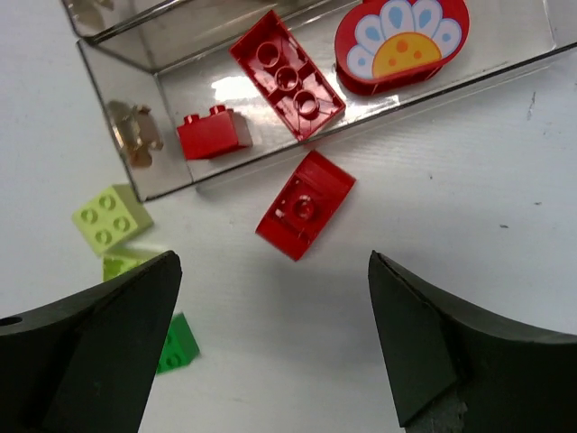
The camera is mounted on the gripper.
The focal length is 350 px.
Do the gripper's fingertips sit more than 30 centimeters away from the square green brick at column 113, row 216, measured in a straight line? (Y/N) N
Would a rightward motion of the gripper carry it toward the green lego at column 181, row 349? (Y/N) N
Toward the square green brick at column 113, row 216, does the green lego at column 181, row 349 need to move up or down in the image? up
